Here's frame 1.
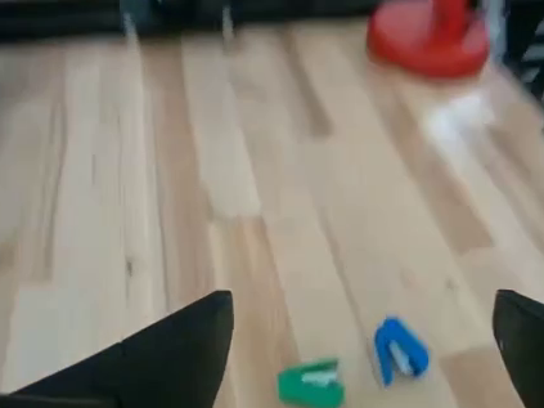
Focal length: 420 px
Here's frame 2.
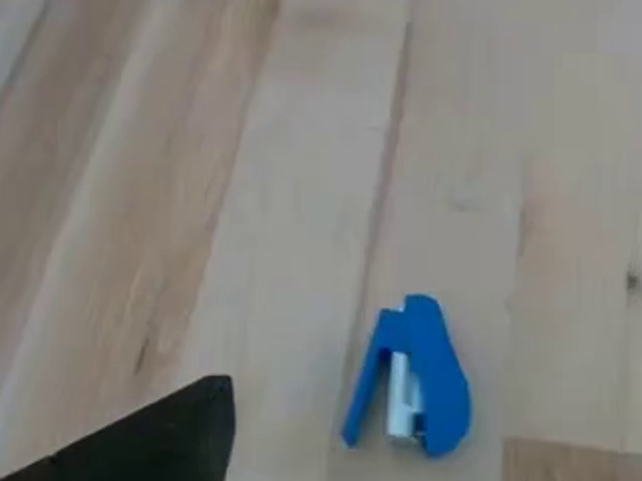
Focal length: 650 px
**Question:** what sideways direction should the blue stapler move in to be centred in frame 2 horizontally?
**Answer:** left

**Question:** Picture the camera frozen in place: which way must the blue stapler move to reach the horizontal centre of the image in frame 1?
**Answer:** left

